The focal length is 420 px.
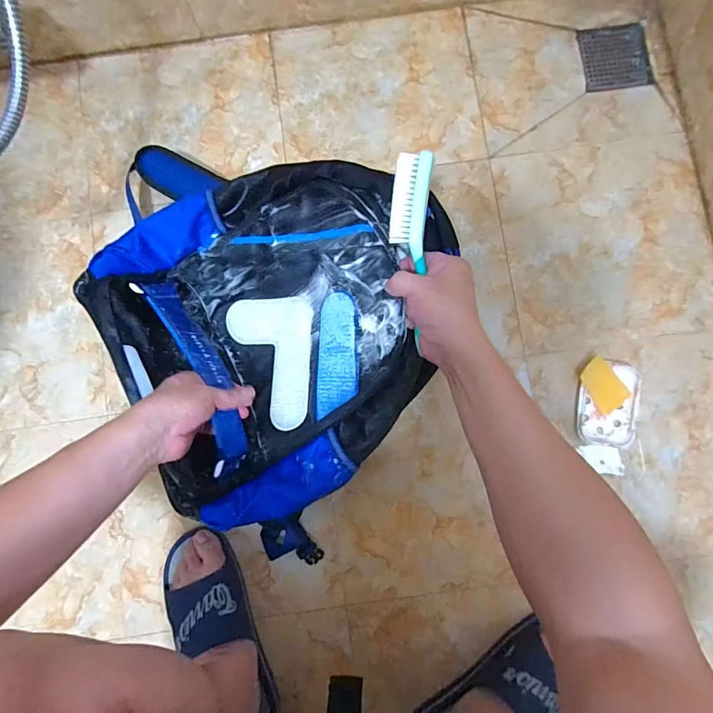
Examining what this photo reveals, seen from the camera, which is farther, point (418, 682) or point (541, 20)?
point (541, 20)

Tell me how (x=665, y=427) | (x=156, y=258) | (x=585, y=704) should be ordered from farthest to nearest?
(x=665, y=427), (x=156, y=258), (x=585, y=704)

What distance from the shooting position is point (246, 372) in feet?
1.70

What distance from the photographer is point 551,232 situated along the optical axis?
23.74 inches

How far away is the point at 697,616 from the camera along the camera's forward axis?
1.822 ft

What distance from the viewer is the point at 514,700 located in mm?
479

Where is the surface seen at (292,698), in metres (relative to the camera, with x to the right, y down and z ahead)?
(-0.084, 0.450, 0.548)

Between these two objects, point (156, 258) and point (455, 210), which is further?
point (455, 210)

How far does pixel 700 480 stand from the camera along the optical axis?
570mm

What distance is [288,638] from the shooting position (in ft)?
1.84

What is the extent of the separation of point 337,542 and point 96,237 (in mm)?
559

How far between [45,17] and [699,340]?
1000 mm

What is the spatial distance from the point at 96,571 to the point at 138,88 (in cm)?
70.2

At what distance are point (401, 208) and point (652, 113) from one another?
0.51m

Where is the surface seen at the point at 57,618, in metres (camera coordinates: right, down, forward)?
(-0.401, 0.351, 0.555)

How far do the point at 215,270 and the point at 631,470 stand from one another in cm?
61.2

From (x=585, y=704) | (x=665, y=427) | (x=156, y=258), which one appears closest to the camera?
(x=585, y=704)

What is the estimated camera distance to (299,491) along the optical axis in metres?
0.47

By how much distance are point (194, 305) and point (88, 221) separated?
0.24 m

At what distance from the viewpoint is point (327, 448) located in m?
0.48

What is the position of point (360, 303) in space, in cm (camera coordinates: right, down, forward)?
(0.4, -5.6, 43.9)

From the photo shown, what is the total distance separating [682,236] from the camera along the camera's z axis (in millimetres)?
593

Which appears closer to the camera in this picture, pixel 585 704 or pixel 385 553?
pixel 585 704
